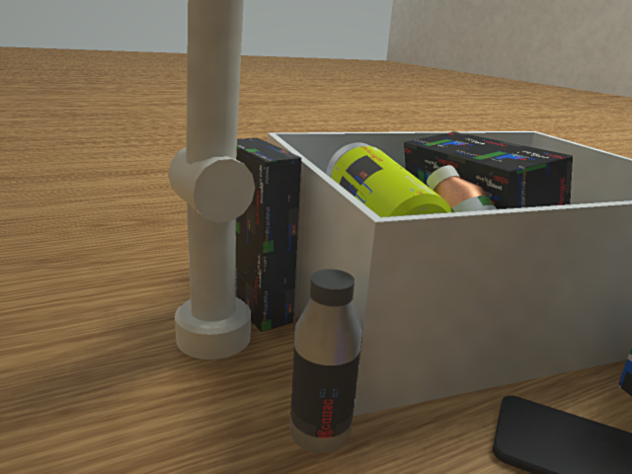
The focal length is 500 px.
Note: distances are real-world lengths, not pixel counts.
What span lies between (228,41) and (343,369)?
0.835 ft

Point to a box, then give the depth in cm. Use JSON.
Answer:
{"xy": [269, 234], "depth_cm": 47.6}

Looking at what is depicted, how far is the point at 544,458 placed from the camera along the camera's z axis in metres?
0.371

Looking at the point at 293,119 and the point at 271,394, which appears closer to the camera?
the point at 271,394

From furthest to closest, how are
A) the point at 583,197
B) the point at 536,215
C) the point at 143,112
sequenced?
the point at 143,112
the point at 583,197
the point at 536,215

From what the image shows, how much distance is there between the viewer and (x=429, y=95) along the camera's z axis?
8.530 feet

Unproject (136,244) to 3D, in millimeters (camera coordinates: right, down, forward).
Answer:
(-246, 10, 693)

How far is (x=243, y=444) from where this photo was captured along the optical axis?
376 mm

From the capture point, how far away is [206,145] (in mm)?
402

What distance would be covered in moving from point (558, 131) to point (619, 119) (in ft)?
2.002

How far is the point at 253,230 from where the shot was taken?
19.26 inches

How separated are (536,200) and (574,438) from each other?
20.6cm

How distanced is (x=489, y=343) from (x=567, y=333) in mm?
87

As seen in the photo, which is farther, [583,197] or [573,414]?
[583,197]

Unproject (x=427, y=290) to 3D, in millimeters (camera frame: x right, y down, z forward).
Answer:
(85, 41, 385)

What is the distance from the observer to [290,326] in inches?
20.79

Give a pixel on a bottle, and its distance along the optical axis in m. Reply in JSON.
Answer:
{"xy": [325, 364], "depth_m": 0.343}

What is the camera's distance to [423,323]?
397 mm

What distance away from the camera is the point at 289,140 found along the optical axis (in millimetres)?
610
